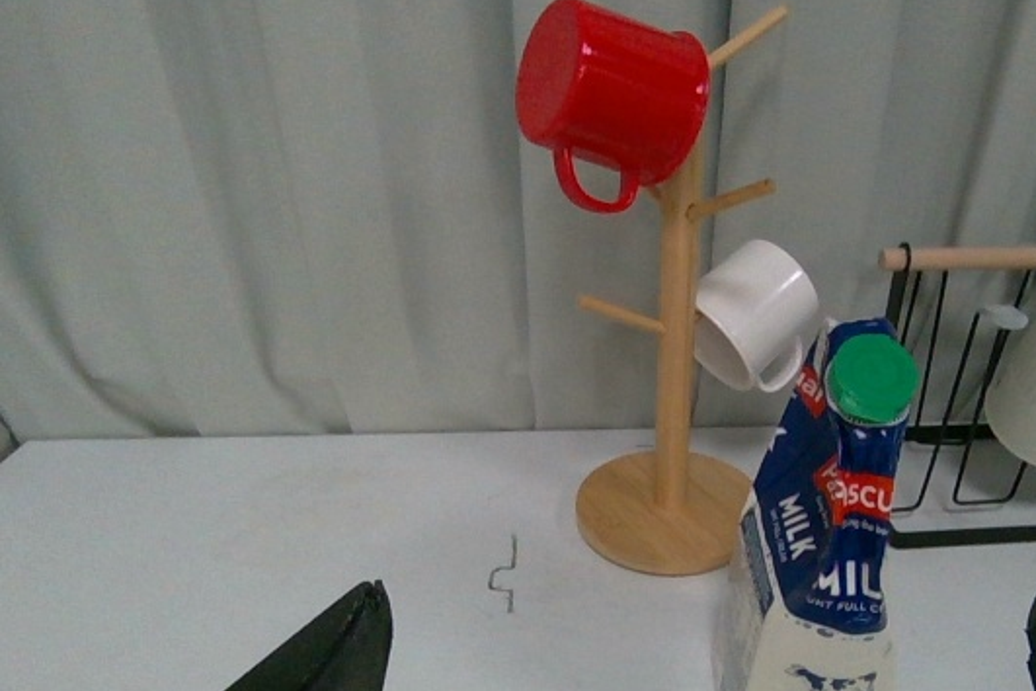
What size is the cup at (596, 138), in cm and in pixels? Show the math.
Real span ≈ 8.1 cm
Opposite edges: (576, 203), (634, 21)
Span in pixels = √((634 − 576)² + (203 − 21)²) = 191 px
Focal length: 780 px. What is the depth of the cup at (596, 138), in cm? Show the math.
Depth = focal length × real span ÷ span in pixels = 780 × 8.1 ÷ 191 = 33.1 cm
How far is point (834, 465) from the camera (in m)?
0.283
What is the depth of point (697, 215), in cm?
40.6
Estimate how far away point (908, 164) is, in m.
0.500
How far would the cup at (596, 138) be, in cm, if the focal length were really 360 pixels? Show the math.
Depth = focal length × real span ÷ span in pixels = 360 × 8.1 ÷ 191 = 15.3 cm
